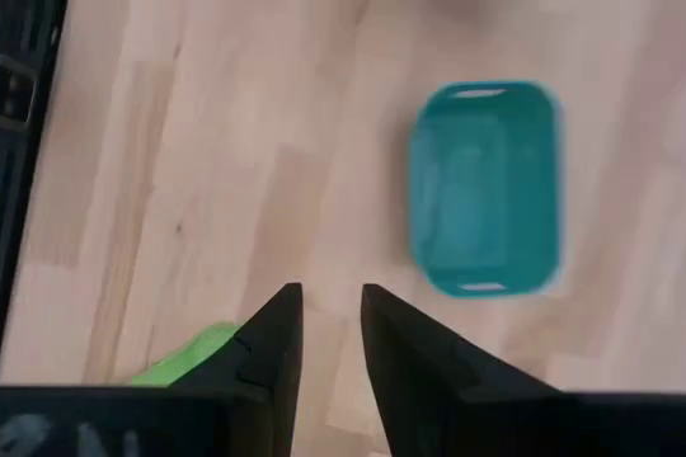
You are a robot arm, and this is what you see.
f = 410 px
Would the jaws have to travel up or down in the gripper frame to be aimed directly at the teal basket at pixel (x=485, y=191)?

Down.

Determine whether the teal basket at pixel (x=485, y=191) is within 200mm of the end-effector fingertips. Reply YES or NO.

NO.

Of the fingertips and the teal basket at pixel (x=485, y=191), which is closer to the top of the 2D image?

The teal basket at pixel (x=485, y=191).

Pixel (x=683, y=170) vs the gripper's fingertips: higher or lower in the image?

Higher.

